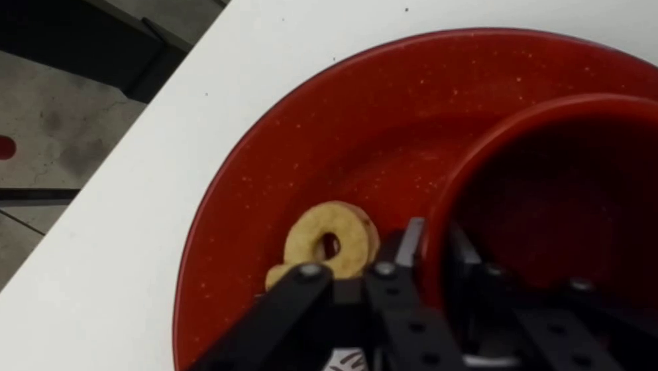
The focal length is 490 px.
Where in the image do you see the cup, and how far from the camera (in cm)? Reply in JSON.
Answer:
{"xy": [574, 204], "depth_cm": 20.3}

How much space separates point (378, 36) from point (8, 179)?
1569 mm

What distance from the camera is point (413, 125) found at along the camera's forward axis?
0.211 m

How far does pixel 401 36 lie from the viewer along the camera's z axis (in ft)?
0.739

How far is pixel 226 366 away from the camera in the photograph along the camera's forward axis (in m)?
0.093

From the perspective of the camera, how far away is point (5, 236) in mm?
1478

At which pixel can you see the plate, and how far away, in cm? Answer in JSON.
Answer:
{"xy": [242, 204], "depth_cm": 22.1}

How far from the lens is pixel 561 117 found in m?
0.141

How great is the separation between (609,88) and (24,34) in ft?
1.405

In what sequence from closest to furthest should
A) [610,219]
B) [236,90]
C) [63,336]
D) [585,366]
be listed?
1. [585,366]
2. [610,219]
3. [236,90]
4. [63,336]

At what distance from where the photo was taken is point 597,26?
0.208m

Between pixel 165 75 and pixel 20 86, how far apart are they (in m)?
1.148

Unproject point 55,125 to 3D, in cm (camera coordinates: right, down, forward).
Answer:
(-78.7, -17.3, 141.9)

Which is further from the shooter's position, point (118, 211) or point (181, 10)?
point (181, 10)

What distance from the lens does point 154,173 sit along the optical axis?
0.826ft

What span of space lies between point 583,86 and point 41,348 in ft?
0.972

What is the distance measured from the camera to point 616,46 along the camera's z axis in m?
0.207

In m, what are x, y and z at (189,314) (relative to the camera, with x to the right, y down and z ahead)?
(-0.065, 0.060, 0.227)

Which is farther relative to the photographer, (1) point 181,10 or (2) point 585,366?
(1) point 181,10
